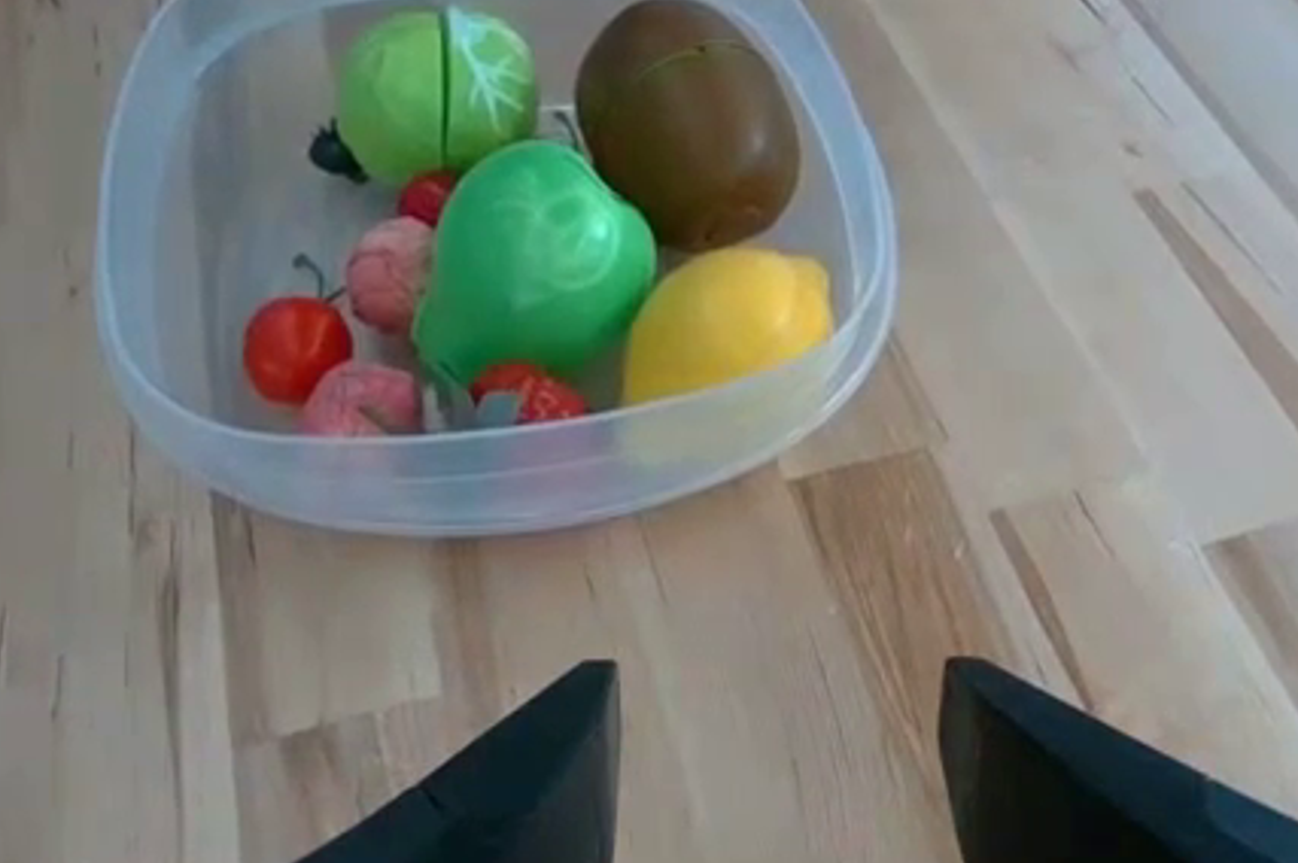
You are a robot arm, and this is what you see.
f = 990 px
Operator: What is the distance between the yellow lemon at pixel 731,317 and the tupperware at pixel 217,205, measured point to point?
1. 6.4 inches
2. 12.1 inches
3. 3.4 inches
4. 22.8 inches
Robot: 1.
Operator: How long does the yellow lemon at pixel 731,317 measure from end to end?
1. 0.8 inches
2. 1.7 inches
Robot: 2.
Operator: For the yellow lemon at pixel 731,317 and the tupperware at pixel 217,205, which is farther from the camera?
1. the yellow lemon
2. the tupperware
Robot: 2.
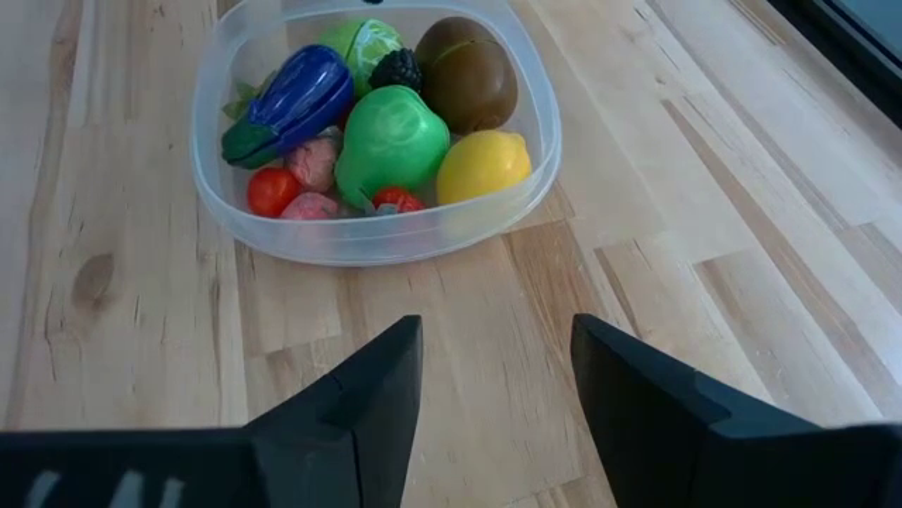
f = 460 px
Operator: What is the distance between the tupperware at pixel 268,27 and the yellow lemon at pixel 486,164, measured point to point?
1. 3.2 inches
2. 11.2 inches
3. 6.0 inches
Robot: 3.
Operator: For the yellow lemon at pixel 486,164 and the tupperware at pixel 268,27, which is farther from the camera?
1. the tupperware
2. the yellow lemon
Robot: 1.
